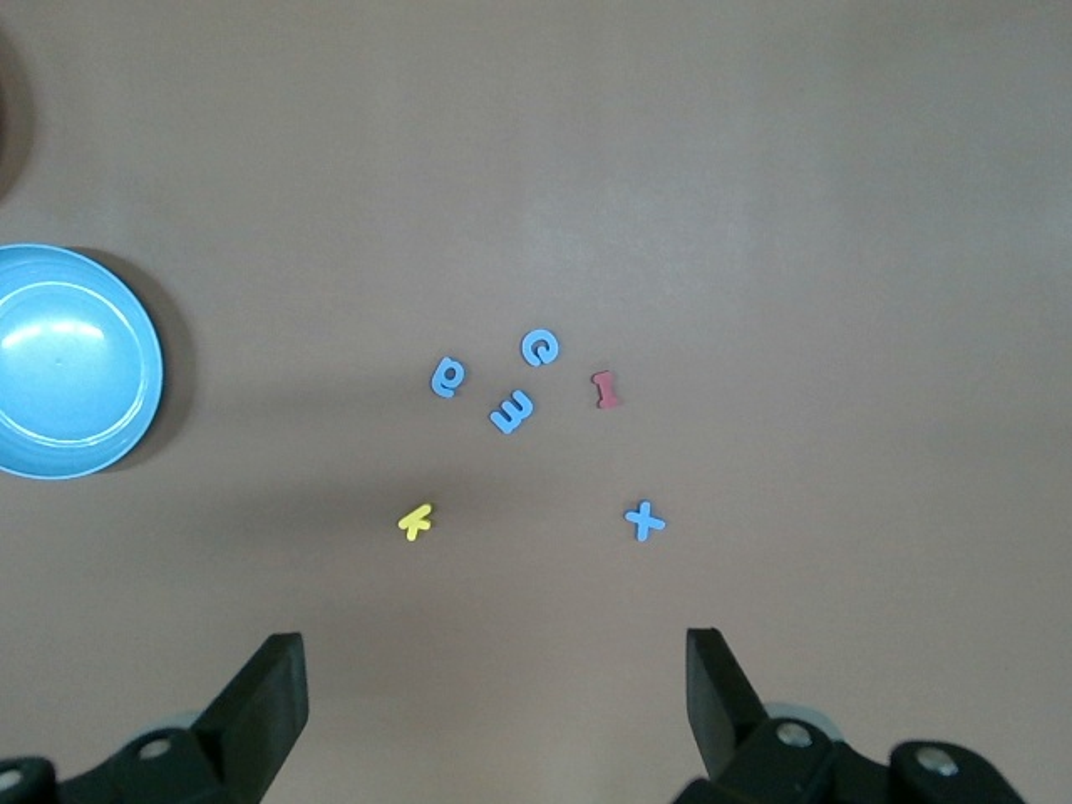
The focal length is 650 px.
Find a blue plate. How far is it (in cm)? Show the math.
Location: (79, 347)
Edge pixels: (81, 255), (81, 474)
Size in pixels = 474 − 255 = 219 px
Physical size ≈ 18.7 cm
Depth = focal length × physical size / size in pixels = 650 × 18.7 / 219 = 55.5 cm
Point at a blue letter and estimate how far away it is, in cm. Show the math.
Location: (515, 414)
Edge pixels: (497, 427), (527, 397)
Size in pixels = √((527 − 497)² + (427 − 397)²) = 42 px
Physical size ≈ 3.7 cm
Depth = focal length × physical size / size in pixels = 650 × 3.7 / 42 = 57.3 cm
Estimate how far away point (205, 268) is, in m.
0.554
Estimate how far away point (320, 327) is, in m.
0.565
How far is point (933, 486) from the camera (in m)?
0.606
